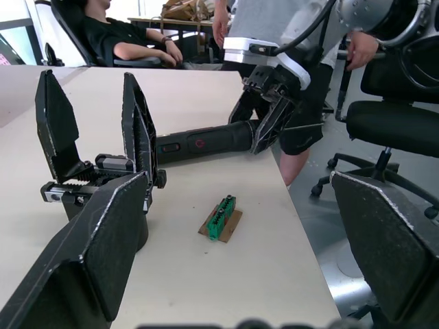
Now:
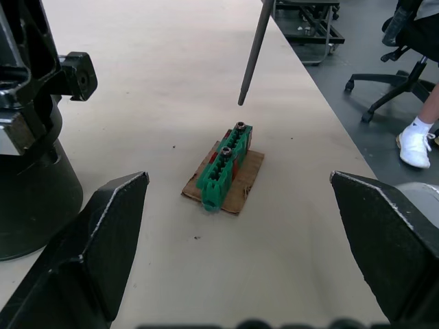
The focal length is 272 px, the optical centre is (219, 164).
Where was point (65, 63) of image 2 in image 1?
[158, 175]
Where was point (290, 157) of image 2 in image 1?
[257, 214]
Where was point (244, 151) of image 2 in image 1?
[231, 210]
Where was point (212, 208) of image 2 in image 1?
[214, 239]
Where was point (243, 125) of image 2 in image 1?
[230, 196]
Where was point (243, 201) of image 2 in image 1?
[229, 236]
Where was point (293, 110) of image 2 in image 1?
[262, 186]
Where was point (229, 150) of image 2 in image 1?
[222, 210]
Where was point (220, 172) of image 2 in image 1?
[218, 220]
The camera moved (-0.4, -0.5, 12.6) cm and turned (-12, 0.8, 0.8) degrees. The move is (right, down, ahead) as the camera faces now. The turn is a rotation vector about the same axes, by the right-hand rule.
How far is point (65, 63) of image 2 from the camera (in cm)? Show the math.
Match in image 1: (158, 175)
Lens distortion: small
Without the rotation = (158, 175) rotated by (12, -0.8, -0.8) degrees = (153, 118)
Parallax in x = 153 − 65 = 88 px
Pixels from centre = 153 − 219 = -66 px
Depth = (focal length × move right − pixels from centre × move ahead) / parallax = (272 × (-0.4) − (-66) × 12.6) / 88 = (-108.8 − (-831.6)) / 88 = 722.8 / 88 = 8.2 cm
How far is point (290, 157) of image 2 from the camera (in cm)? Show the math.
Match in image 1: (257, 214)
Lens distortion: small
Without the rotation = (257, 214) rotated by (12, -0.8, -0.8) degrees = (253, 156)
Parallax in x = 253 − 290 = -37 px
Pixels from centre = 253 − 219 = 34 px
Depth = (focal length × move right − pixels from centre × move ahead) / parallax = (272 × (-0.4) − 34 × 12.6) / (-37) = (-108.8 − 428.4) / (-37) = -537.2 / (-37) = 14.5 cm
